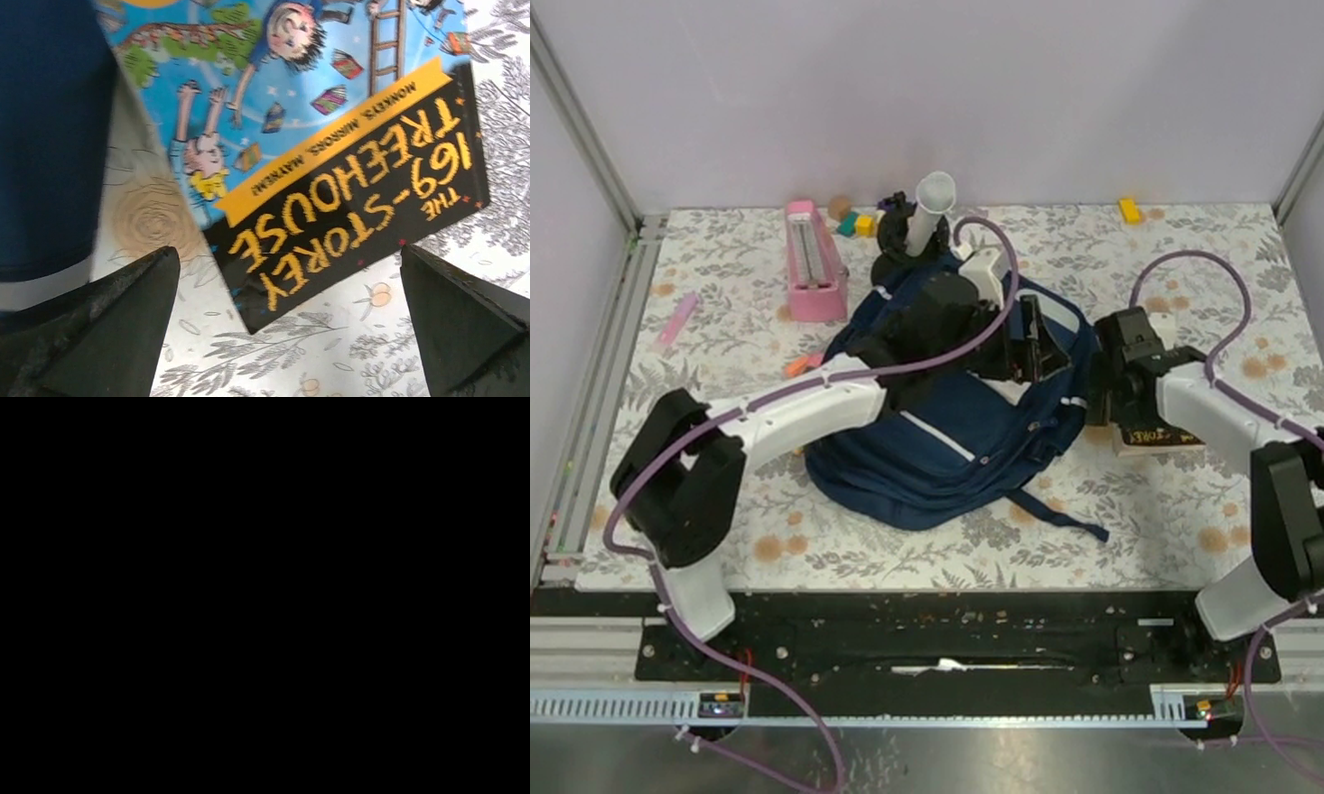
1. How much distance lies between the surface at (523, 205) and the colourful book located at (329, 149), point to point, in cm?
12.8
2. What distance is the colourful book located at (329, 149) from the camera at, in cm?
14.9
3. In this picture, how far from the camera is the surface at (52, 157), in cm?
11.3
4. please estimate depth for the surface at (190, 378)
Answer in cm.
20.9
